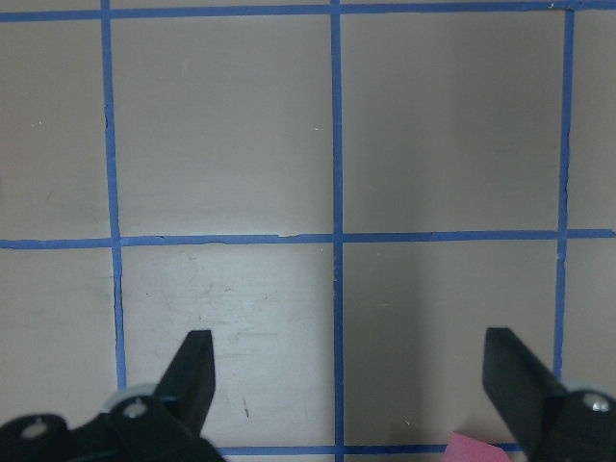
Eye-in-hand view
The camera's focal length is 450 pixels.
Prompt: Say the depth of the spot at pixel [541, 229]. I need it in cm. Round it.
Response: Close to 48 centimeters.

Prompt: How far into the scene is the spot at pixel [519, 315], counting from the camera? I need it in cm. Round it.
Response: Roughly 48 centimeters from the viewpoint.

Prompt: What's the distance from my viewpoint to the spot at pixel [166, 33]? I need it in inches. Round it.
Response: 19 inches.

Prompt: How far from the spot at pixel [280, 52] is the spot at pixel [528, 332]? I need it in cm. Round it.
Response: Around 41 centimeters.

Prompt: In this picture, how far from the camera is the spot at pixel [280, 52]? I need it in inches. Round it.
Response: Maybe 19 inches.

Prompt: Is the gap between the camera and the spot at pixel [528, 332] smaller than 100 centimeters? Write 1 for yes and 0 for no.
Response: 1

